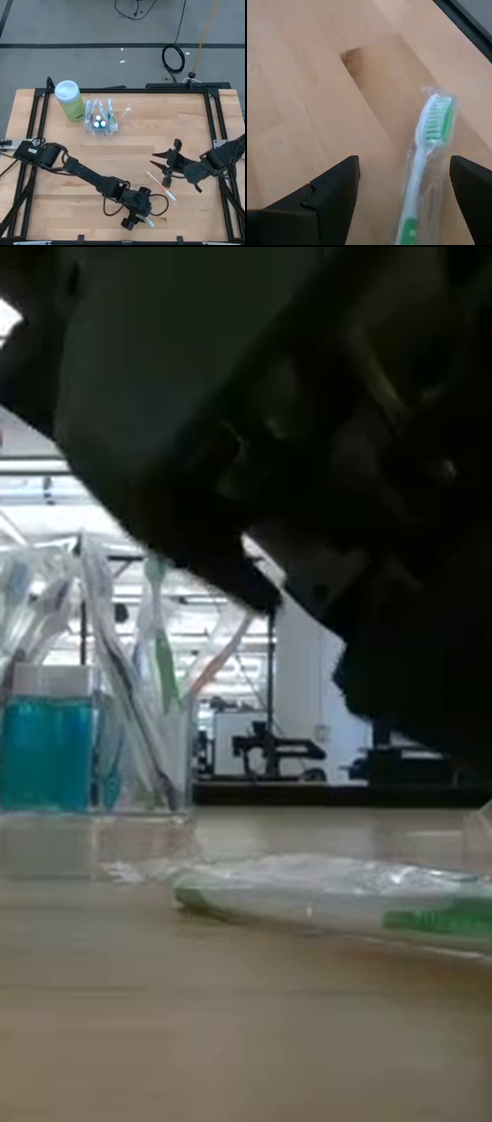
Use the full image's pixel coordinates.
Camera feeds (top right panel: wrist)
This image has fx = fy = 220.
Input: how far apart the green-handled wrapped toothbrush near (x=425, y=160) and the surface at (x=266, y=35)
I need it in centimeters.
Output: about 11.9 cm
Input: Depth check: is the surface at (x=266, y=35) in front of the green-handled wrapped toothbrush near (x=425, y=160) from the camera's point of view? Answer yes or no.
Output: no
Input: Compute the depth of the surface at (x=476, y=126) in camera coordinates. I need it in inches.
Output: about 4.5 in
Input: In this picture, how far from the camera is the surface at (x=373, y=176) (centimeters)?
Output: about 10.3 cm
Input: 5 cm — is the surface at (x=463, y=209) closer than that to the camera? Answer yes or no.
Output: no
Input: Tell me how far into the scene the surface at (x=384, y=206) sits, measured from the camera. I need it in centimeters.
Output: about 9.8 cm
